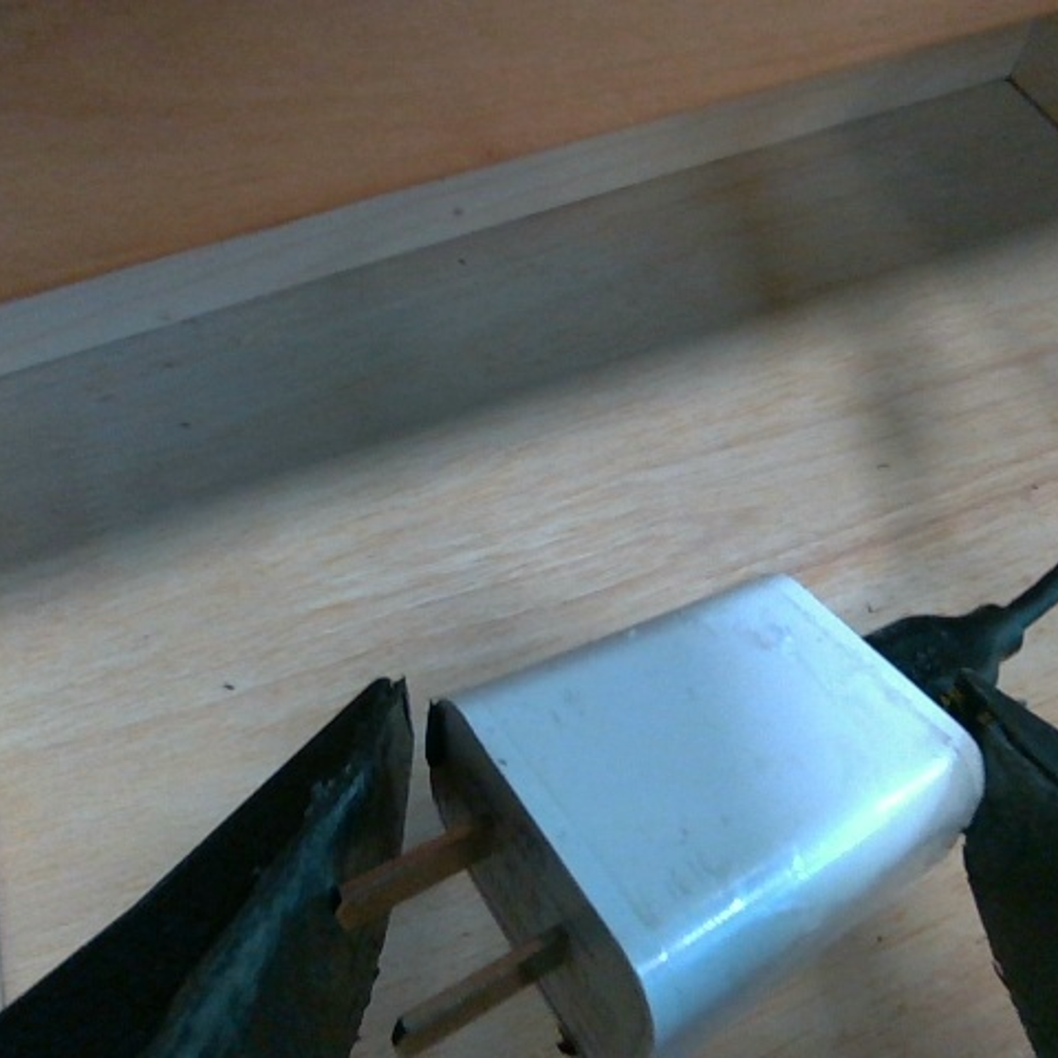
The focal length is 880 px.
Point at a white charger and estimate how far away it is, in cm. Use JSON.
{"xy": [679, 803], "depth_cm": 8.0}
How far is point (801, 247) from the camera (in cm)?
25.9
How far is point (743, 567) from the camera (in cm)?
20.8
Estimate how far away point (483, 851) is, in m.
0.088
